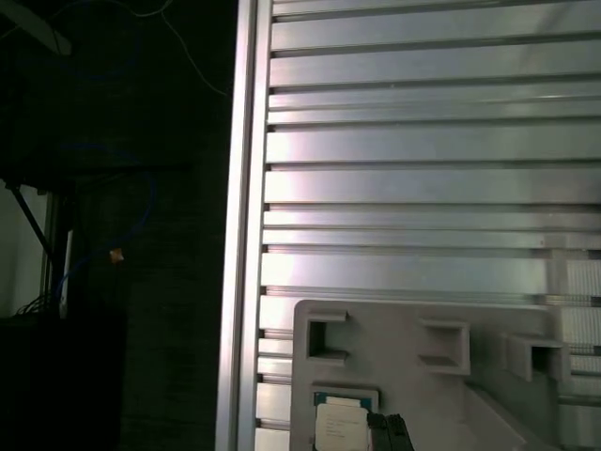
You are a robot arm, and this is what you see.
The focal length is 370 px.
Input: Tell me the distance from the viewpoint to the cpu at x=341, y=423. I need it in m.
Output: 0.329 metres
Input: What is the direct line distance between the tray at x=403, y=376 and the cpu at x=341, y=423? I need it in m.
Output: 0.069 metres
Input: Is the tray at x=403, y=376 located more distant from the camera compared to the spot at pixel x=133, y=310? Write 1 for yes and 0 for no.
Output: 0
